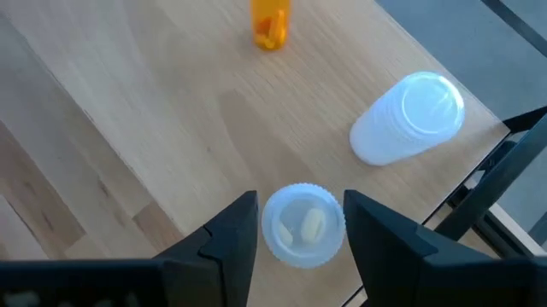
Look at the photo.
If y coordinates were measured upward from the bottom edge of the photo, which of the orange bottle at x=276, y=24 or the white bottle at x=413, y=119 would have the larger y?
the orange bottle
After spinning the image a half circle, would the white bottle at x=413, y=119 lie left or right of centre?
left
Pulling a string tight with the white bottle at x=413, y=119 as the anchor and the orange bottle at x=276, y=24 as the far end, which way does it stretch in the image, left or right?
left
